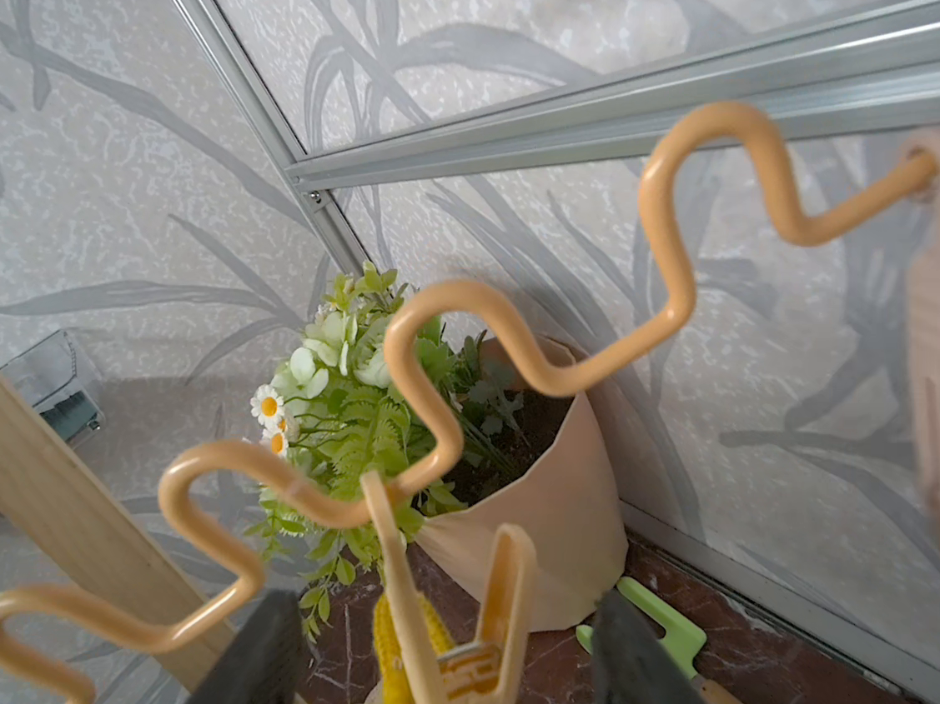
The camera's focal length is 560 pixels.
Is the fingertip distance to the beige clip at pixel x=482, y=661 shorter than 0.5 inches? No.
